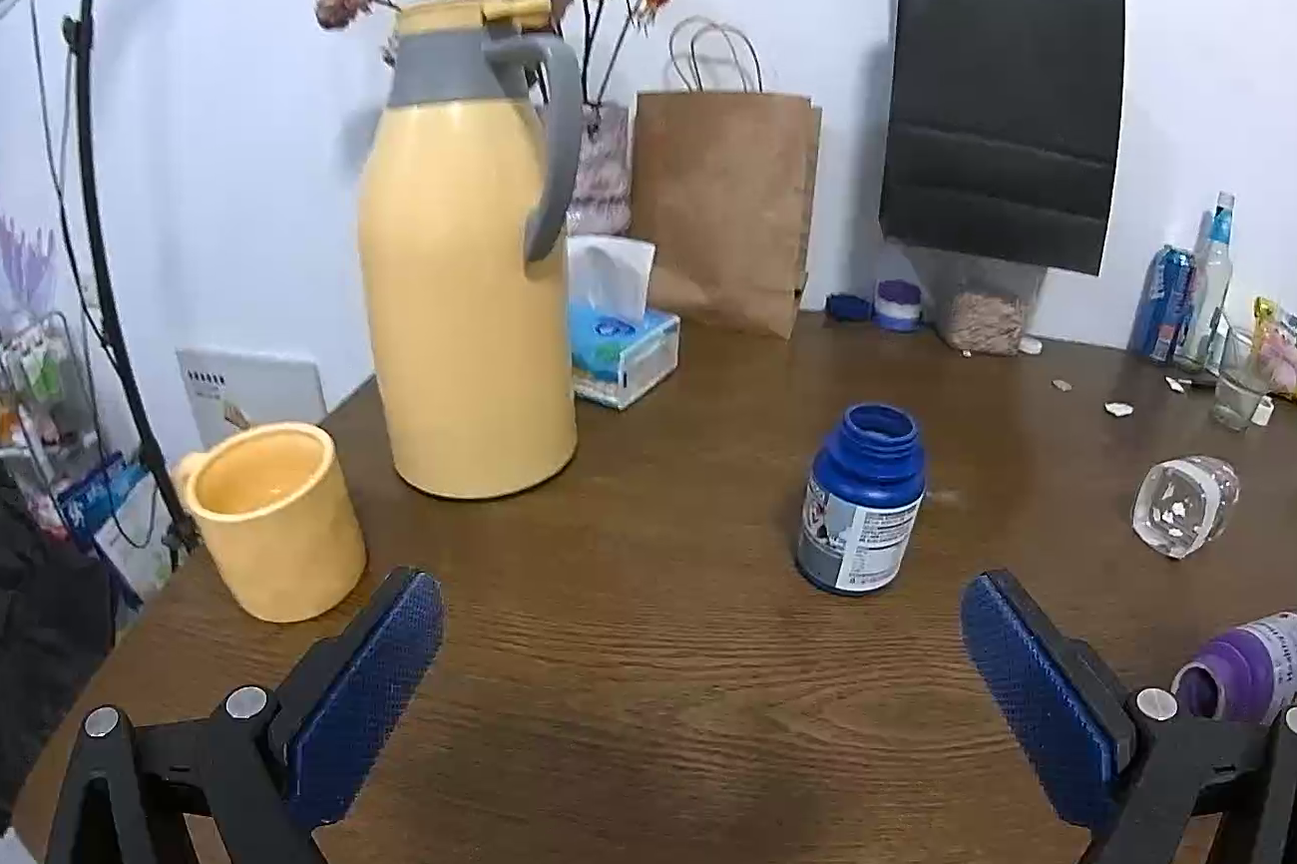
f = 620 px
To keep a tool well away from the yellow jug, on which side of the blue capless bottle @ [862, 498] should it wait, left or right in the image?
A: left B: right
B
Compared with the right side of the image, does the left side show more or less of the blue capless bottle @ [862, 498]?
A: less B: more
A
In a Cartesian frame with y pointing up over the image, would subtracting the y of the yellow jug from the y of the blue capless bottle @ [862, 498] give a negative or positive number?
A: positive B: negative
B
